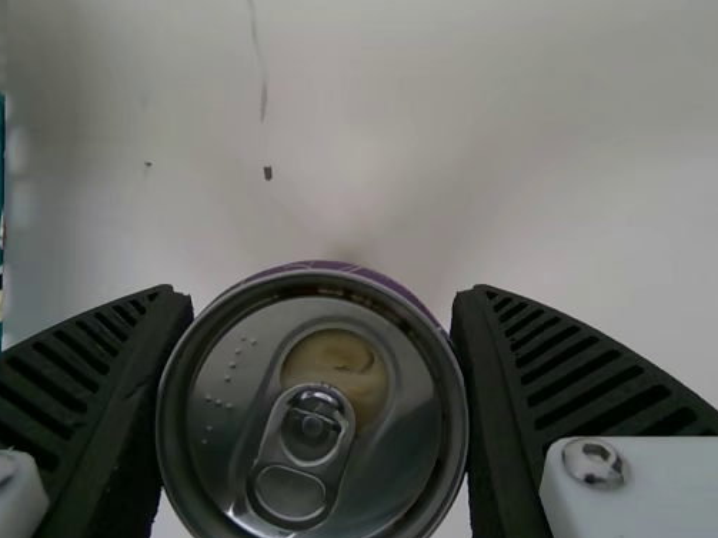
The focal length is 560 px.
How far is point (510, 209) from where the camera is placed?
0.865 feet

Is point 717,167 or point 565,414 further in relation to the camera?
point 717,167

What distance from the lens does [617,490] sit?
0.215 ft

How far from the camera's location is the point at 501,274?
0.863 feet

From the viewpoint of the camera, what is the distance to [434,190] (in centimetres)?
26.4

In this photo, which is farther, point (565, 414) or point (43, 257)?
point (43, 257)

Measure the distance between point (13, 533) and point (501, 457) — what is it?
0.203ft

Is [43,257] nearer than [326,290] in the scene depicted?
No

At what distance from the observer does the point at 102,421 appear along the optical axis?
0.09m

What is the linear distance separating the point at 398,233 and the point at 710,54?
176mm

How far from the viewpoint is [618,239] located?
0.26 meters

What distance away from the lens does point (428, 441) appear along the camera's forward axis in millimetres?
102

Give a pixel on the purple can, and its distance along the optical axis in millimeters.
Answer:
(311, 440), 100 millimeters

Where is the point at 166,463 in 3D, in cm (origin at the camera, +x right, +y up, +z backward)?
(-3.4, -3.4, -9.9)

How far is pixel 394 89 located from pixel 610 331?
0.15 m

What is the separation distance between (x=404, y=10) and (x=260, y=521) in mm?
240

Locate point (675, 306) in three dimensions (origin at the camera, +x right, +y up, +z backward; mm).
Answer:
(151, -18, -263)

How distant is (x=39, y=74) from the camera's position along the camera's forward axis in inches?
10.44
